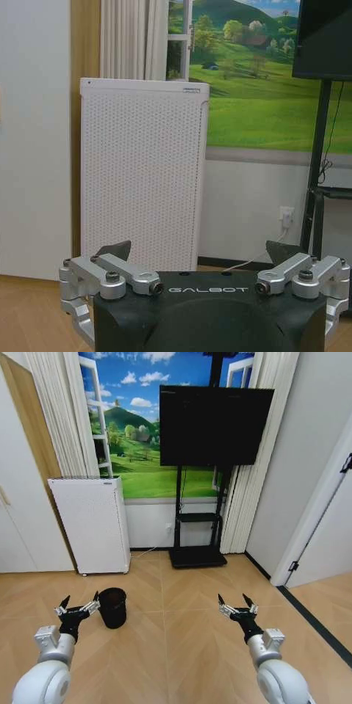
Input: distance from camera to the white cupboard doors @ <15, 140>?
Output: 1.39 meters.
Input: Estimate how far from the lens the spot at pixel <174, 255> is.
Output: 1.34 meters.
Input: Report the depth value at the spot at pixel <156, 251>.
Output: 1.35 meters.
